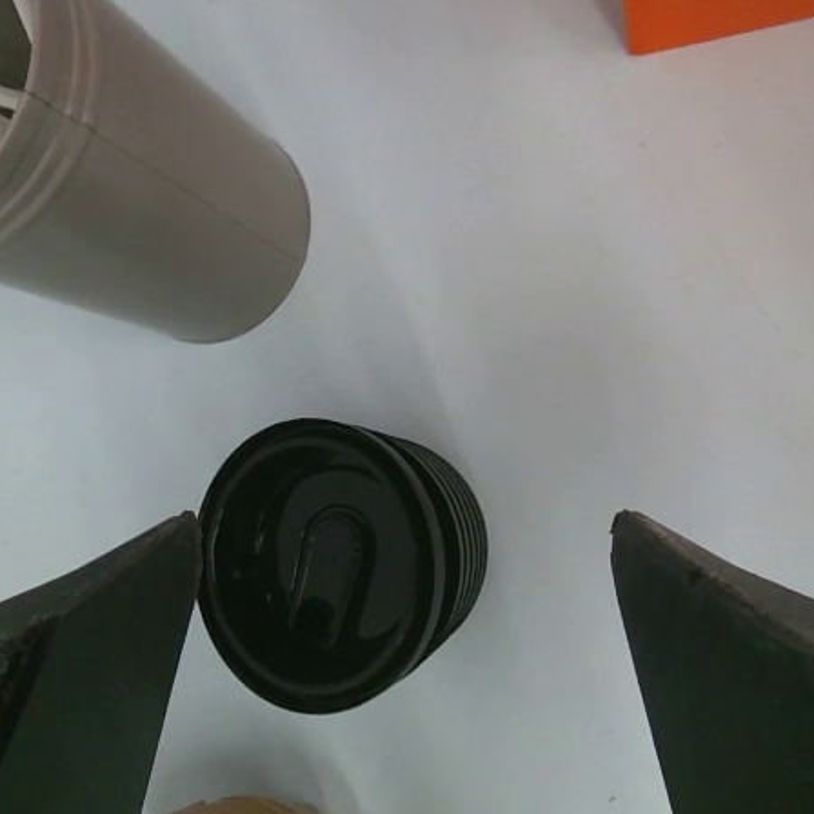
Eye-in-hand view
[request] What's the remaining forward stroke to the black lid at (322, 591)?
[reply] 30 millimeters from the fingertips.
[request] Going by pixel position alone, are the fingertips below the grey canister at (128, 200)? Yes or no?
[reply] Yes.
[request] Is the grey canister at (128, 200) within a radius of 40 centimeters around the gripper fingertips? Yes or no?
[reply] yes
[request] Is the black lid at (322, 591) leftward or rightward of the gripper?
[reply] My answer: left.
